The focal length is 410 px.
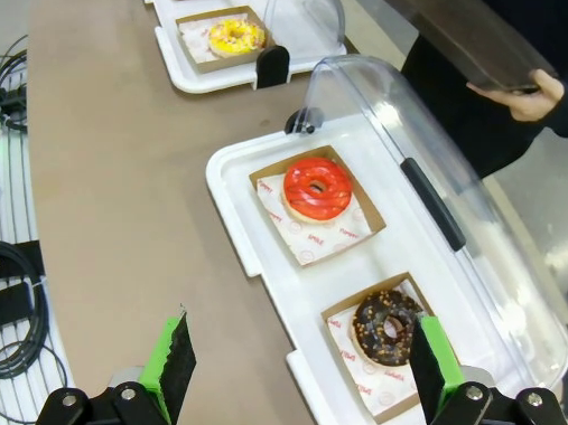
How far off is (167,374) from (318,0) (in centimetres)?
57.7

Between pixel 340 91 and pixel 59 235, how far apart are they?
1.334ft

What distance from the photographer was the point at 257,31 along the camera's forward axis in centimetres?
64.5

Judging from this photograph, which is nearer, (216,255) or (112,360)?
(112,360)

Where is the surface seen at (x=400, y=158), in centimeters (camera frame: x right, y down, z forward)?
(10.8, -5.0, 36.4)

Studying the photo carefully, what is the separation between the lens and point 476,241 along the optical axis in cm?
33.3

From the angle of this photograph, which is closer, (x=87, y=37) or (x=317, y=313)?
(x=317, y=313)

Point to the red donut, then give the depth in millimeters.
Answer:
(317, 187), 521 millimeters

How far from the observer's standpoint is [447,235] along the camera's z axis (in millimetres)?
320

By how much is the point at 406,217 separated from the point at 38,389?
60.7 cm

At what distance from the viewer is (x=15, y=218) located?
62.1 centimetres

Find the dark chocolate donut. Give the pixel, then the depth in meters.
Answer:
(385, 328), 0.444 meters

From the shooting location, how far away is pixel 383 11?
7.632 ft

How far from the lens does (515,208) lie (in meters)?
1.724

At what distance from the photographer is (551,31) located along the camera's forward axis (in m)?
0.508

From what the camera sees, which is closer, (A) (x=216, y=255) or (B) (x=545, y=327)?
(B) (x=545, y=327)

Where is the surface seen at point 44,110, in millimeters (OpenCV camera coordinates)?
(-387, -165, 562)

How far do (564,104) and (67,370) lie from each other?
2.608ft

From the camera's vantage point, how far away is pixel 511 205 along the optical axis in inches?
68.04
